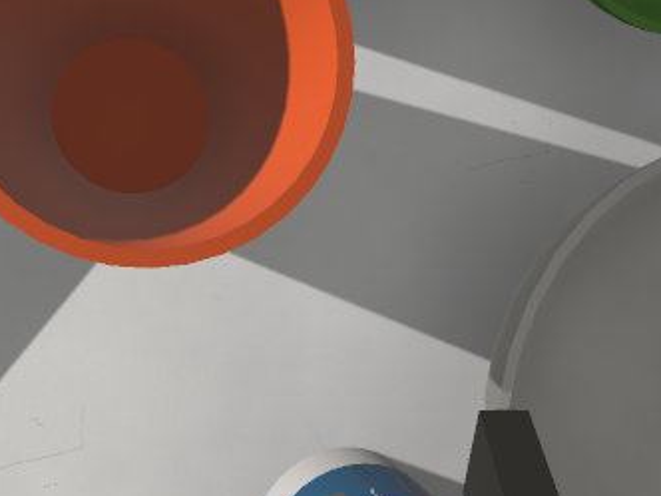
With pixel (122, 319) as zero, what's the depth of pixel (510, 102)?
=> 31 mm.
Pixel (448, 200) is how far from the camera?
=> 229 mm.
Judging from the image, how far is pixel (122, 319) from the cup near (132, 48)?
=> 73 mm.
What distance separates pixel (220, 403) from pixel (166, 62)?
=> 96 mm.
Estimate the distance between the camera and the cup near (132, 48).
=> 196 mm.
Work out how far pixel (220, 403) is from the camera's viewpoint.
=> 212 mm.
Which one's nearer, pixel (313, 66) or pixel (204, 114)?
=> Pixel (313, 66).
